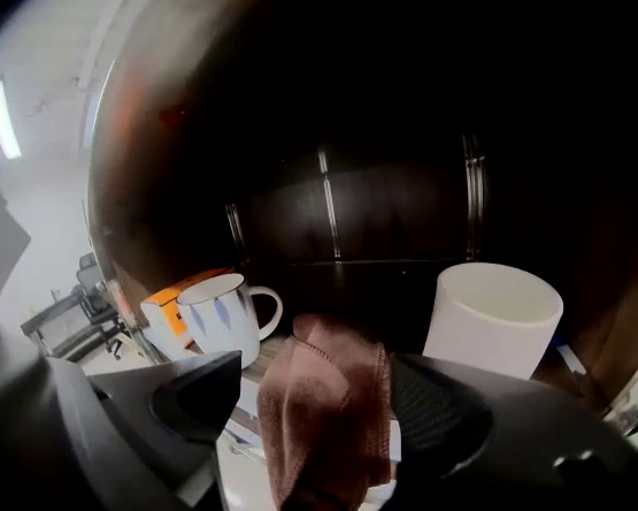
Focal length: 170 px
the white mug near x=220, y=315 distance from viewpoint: 14.6 centimeters
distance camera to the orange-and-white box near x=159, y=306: 18.3 centimeters
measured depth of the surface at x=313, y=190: 46.2 centimeters
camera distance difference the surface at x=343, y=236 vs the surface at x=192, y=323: 33.5 centimeters
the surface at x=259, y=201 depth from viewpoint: 54.0 centimeters
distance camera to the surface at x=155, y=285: 34.6 centimeters
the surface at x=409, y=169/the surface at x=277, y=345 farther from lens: the surface at x=409, y=169
